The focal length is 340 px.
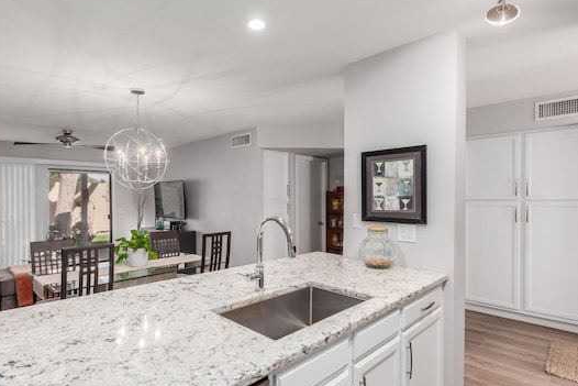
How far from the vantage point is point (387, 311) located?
5.20 ft

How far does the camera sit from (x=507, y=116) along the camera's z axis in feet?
12.8

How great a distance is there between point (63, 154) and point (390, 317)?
23.3 feet

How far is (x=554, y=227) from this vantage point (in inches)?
146

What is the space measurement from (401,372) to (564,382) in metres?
1.82

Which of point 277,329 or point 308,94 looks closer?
point 277,329

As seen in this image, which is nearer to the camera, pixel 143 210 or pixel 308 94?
pixel 308 94

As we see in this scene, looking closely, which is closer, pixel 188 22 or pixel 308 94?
pixel 188 22

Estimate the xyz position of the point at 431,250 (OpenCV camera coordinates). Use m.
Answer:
(0.93, 0.38, 2.26)

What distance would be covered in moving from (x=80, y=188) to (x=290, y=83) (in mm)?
5705

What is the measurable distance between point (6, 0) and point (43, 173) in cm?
554

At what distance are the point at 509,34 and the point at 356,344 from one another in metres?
2.26

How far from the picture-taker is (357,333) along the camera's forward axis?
55.4 inches

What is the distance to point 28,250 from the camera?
6.04 meters

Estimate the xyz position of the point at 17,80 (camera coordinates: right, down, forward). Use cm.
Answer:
(-246, -101, 292)

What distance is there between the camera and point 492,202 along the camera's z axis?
13.3ft

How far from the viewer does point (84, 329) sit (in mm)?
1192

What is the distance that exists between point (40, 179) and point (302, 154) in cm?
503

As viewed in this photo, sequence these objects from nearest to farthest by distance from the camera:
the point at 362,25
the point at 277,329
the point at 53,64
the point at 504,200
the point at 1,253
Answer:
1. the point at 277,329
2. the point at 362,25
3. the point at 53,64
4. the point at 504,200
5. the point at 1,253

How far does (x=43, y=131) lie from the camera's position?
5.06 meters

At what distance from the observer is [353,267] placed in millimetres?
2301

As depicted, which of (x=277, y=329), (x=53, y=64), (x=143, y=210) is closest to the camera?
(x=277, y=329)

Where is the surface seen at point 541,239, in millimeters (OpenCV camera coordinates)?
(2696, 500, 3772)
